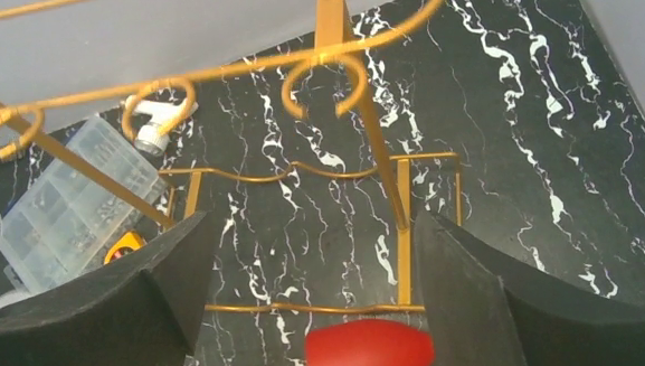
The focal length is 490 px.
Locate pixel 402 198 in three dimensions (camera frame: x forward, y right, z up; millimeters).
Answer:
(520, 86, -16)

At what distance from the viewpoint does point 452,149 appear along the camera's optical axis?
52.2 cm

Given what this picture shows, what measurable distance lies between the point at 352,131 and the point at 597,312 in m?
0.495

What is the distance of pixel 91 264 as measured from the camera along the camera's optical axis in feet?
1.896

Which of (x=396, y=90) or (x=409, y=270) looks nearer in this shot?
(x=409, y=270)

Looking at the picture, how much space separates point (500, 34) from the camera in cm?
54.2

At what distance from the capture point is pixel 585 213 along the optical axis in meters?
0.472

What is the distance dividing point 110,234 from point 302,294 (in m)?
0.243

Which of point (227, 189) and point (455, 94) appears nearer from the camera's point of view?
point (455, 94)

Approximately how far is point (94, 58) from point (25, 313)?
57.1cm

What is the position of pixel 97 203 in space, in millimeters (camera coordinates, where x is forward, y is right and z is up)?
(586, -273, -24)

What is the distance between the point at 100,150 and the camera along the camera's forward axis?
600mm

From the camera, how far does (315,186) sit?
55.3cm

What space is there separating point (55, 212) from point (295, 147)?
31.1cm

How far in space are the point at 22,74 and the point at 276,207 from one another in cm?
34.0

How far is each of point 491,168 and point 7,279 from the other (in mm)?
618

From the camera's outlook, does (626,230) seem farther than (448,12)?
No

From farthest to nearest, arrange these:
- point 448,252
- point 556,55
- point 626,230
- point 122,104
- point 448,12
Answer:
point 122,104
point 448,12
point 556,55
point 626,230
point 448,252

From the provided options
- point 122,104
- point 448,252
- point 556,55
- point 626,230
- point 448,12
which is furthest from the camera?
point 122,104

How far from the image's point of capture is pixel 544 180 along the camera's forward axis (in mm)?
489

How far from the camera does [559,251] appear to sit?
18.47 inches

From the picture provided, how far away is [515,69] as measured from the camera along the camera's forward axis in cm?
52.6

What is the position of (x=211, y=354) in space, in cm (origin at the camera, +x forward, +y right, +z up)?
(53.4, -12.0, -18.5)
